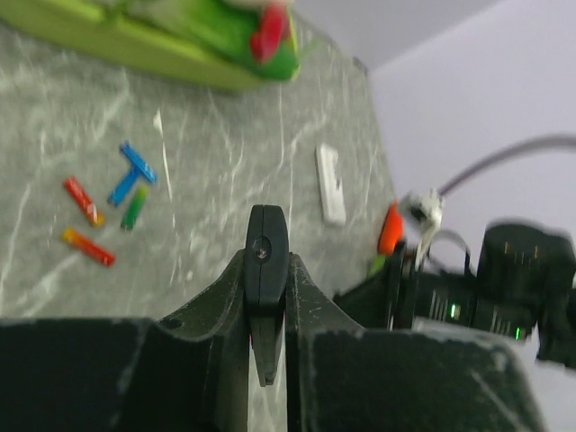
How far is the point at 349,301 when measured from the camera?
0.403m

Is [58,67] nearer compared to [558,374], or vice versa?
[58,67]

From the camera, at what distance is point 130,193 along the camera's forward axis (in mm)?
320

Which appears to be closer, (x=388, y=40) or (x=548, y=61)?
(x=548, y=61)

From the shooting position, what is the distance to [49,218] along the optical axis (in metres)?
0.266

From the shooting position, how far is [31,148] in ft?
0.881

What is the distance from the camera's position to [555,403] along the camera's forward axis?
2.183 ft

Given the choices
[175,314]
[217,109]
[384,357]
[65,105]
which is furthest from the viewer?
[217,109]

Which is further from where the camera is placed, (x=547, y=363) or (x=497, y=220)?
(x=497, y=220)

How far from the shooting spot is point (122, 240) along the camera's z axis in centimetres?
30.5

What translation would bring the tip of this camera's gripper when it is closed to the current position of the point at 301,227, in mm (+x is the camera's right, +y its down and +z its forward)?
(28, -5, 360)

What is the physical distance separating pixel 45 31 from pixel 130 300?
0.225 meters

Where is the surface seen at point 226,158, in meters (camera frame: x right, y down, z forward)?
(-0.073, -0.072, 0.428)

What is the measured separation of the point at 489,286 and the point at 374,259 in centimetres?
29.9

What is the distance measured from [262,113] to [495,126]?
0.522 meters

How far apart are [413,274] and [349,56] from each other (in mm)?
647

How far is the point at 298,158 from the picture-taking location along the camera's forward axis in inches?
21.49

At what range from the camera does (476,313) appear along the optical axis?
34.5 cm

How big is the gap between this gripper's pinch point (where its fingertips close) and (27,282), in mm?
203

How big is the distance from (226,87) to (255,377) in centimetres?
33.9

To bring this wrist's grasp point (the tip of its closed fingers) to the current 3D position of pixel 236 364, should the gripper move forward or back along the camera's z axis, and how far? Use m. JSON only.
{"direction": "back", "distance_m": 0.062}

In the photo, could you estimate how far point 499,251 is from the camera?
308 mm

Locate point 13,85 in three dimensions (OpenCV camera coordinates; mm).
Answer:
(-212, -103, 270)

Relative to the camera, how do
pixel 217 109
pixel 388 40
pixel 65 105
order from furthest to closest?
pixel 388 40 > pixel 217 109 > pixel 65 105

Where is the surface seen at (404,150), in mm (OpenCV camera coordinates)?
(284, -163, 849)

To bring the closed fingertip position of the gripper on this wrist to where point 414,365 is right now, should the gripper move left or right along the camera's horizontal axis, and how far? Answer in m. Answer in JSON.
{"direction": "right", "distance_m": 0.018}

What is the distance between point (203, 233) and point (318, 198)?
0.777 feet
